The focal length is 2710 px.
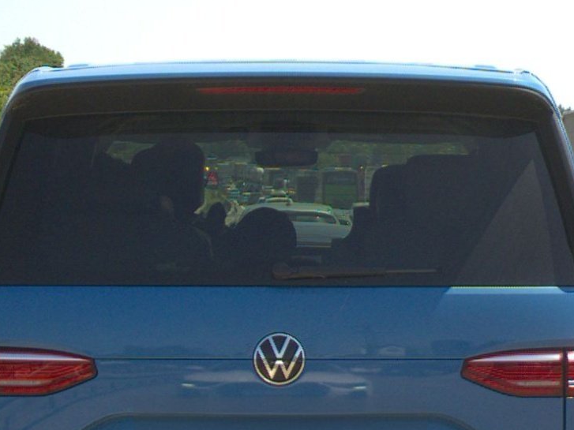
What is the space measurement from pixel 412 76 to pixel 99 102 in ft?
3.15

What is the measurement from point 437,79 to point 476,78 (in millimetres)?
152

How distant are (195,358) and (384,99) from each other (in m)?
0.80

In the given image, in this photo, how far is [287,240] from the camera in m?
7.35

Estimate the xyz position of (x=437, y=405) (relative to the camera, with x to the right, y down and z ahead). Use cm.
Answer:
(38, 47, 676)

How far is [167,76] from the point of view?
747cm

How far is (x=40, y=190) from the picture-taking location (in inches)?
274

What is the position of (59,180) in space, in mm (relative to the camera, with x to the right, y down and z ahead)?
(-580, -87, 6917)

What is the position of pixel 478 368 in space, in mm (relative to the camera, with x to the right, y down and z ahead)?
(477, 380, 6759)

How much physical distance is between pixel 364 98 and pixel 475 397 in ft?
2.61

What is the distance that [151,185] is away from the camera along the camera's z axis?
743 cm

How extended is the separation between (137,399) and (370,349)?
1.96ft

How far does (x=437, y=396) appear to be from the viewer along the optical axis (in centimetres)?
678

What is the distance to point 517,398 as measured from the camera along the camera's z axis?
6.88m

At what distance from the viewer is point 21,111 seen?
6.84 metres

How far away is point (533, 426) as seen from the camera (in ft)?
22.3

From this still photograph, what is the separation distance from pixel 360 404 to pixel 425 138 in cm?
71

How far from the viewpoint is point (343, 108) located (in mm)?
6880
